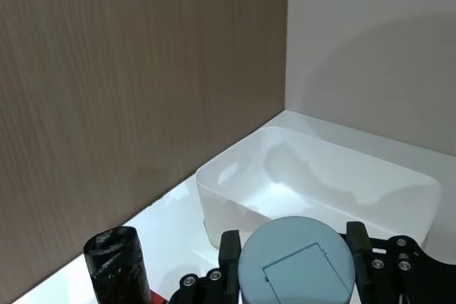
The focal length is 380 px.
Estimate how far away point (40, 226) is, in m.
0.475
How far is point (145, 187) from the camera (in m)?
0.617
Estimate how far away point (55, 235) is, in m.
0.496
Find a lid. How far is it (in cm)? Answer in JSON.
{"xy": [296, 271], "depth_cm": 16.5}
